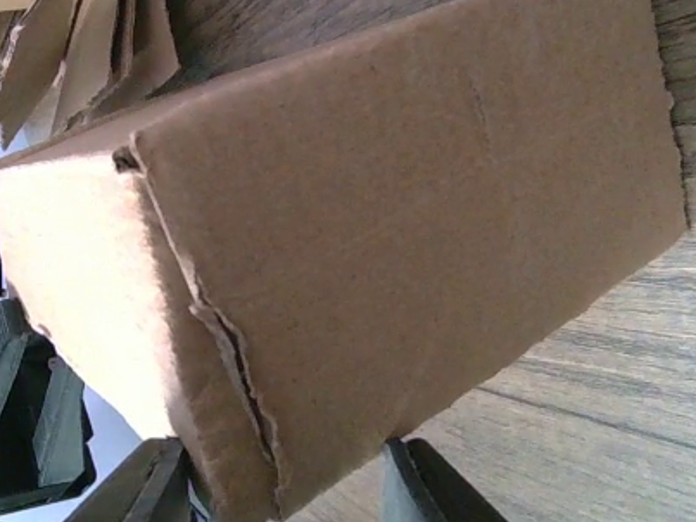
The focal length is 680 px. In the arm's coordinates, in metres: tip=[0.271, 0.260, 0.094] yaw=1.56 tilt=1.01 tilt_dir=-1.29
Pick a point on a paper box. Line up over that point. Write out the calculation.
Paper box: at (382, 268)
Spot straight below the gripper: (646, 260)
Gap right in the picture ≈ -0.001 m
Gap up in the picture ≈ 0.031 m
Picture right, in the arm's axes = (cos(yaw), sin(yaw)) = (cos(1.56), sin(1.56)) = (0.011, 1.000)
Picture up, in the arm's axes = (-sin(yaw), cos(yaw)) = (-1.000, 0.011)
Move = gap right × picture right + gap up × picture up = -0.001 × (0.011, 1.000) + 0.031 × (-1.000, 0.011) = (-0.031, -0.001) m
Goal = tip + move = (0.271, 0.260) + (-0.031, -0.001) = (0.240, 0.259) m
Distance to move = √((-0.031)² + (-0.001)²) = 0.031 m
Lined up already (within 0.02 m)? 0.031 ≥ 0.02, so no
